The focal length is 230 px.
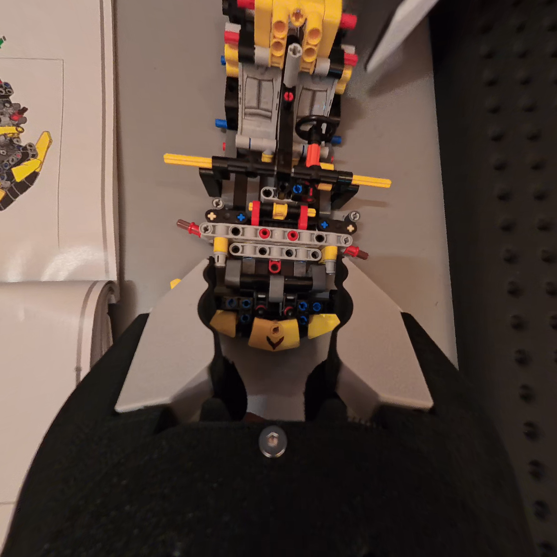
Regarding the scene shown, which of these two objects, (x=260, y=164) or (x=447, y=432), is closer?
(x=447, y=432)

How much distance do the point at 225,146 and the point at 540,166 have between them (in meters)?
0.216

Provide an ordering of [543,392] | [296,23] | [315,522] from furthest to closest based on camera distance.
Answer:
1. [543,392]
2. [296,23]
3. [315,522]

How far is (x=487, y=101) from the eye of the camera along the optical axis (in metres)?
0.167

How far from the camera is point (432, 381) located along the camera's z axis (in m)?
0.066

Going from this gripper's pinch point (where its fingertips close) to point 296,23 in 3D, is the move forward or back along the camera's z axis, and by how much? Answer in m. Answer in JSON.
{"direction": "back", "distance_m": 0.046}

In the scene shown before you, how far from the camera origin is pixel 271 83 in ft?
0.409

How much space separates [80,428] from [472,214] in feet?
0.737

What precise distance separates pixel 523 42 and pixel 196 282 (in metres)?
0.285

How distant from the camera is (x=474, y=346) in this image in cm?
15.5

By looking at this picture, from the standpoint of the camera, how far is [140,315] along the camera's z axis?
0.087 meters

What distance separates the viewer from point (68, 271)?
139mm

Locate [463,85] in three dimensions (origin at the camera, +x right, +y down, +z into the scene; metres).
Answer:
(0.136, -0.141, 0.171)

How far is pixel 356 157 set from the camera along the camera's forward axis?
17.4 centimetres

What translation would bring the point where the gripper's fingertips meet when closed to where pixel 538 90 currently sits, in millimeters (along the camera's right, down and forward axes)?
(185, -119, 13)

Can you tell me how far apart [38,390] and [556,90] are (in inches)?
14.87

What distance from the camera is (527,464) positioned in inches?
5.44

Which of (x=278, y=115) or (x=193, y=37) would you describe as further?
(x=193, y=37)

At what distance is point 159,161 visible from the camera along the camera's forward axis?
15.7 cm

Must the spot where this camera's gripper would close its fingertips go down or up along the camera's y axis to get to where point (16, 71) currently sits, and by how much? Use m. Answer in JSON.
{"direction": "up", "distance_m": 0.119}

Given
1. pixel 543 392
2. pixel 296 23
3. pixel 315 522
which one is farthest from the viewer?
pixel 543 392

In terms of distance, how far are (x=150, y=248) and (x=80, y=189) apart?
5.5 cm

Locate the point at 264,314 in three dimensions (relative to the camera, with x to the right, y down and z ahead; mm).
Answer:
(-8, 20, 130)

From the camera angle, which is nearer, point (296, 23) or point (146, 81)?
point (296, 23)

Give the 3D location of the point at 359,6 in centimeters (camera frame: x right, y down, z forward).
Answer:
(6.5, -22.0, 18.9)

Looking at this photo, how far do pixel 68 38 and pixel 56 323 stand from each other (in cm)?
19.1

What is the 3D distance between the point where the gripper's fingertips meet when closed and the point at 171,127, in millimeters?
116
